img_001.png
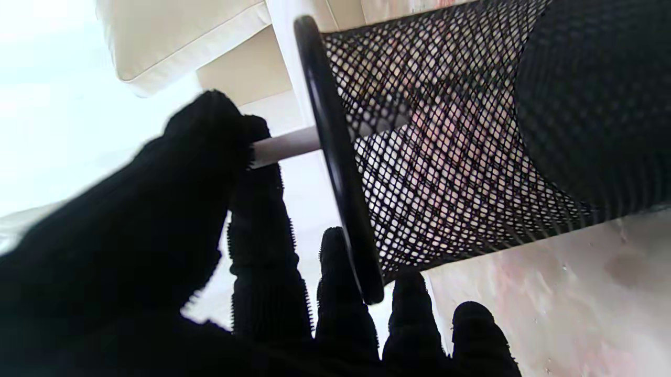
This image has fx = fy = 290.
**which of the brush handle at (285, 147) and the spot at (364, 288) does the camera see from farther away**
brush handle at (285, 147)

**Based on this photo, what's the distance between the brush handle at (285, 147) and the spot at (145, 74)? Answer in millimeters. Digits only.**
395

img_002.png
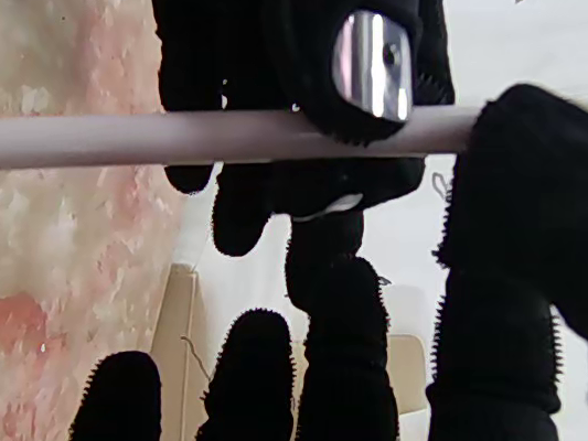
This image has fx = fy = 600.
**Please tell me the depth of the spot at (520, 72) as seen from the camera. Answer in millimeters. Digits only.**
704

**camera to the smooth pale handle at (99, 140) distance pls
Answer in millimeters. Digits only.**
113

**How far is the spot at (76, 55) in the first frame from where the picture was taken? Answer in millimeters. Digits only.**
361

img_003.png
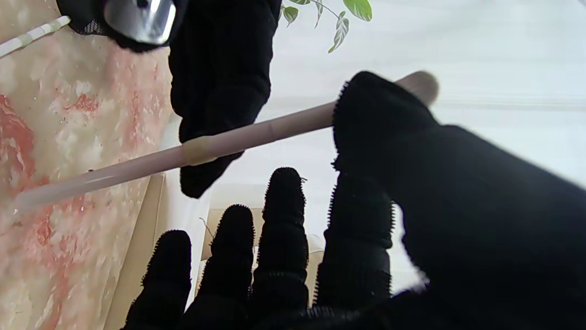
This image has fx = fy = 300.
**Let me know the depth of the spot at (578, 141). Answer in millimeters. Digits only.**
748

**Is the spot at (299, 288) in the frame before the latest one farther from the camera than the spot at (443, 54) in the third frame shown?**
No

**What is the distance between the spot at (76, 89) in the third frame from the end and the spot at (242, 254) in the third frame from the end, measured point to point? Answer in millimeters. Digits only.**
436

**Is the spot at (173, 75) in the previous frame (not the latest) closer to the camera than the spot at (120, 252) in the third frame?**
Yes

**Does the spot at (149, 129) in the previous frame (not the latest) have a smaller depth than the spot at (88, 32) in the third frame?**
Yes

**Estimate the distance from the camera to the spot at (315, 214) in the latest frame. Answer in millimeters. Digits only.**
602

